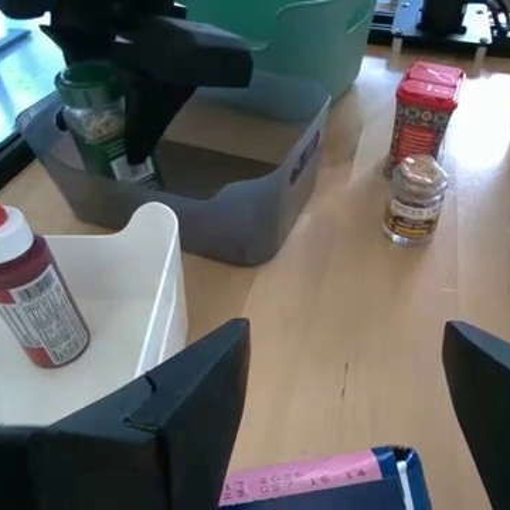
fingertip-to-small red-capped bottle at column 20, row 288 lateral offset = 0.15 metres left
planar TCP move to the pink-and-blue box at column 320, row 479 = 0.01 metres left, then 0.03 metres down
the small red-capped bottle at column 20, row 288 observed depth = 0.22 metres
